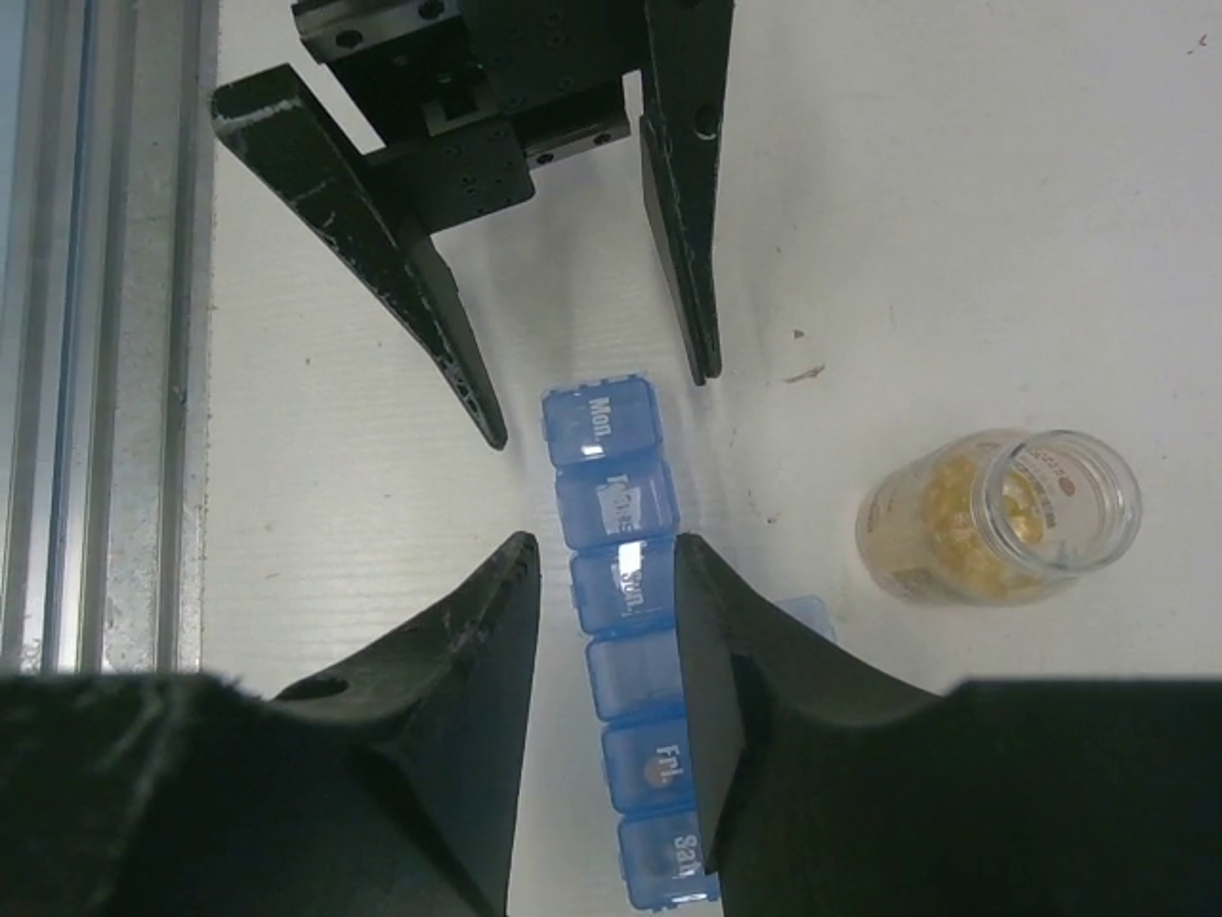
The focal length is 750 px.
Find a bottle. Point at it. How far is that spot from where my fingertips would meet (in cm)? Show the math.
Where the fingertips would meet: pixel (606, 552), depth ≈ 14.9 cm
Bottle: pixel (1007, 514), depth ≈ 18.1 cm
Ahead = object depth − fingertip depth = 18.1 − 14.9 = 3.2 cm
Right of the fingertips ≈ 9.8 cm
Down from the fingertips ≈ -0.5 cm
Total distance = √(ahead² + right² + down²) = √(3.2² + 9.8² + (-0.5)²) = 10.3 cm
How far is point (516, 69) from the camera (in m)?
0.185
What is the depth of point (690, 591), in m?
0.121
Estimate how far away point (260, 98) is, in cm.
15.7
